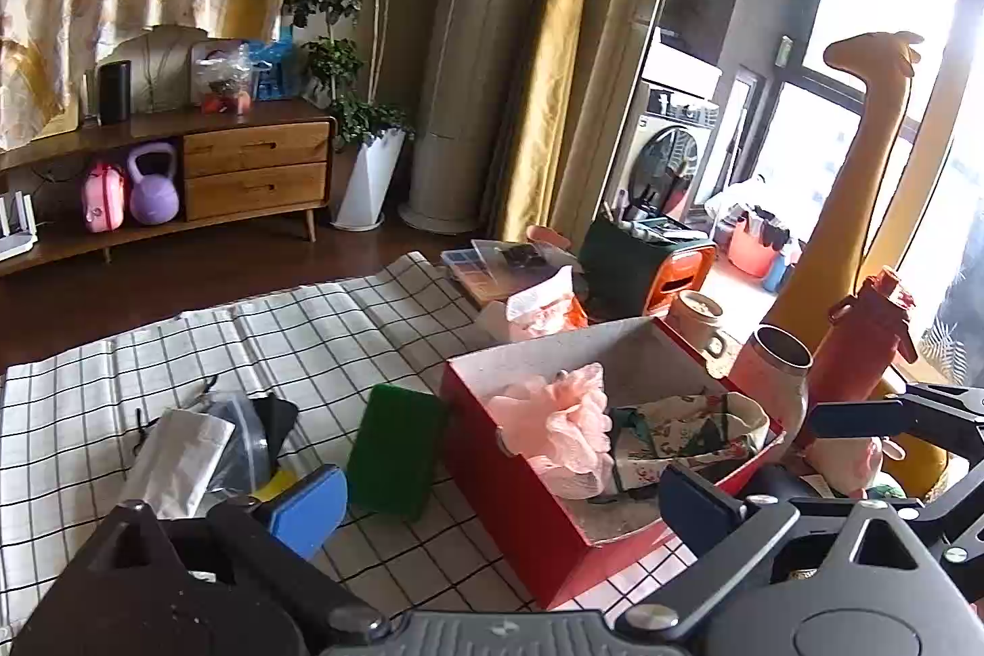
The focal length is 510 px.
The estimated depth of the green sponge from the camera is 40.1 cm.
